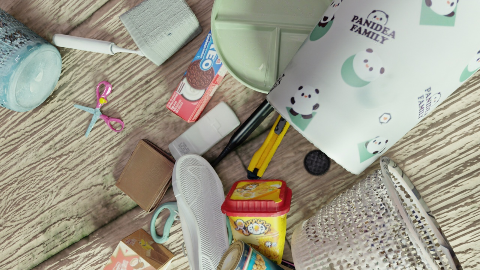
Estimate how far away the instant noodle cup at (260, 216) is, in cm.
61.0
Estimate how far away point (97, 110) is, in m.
0.72
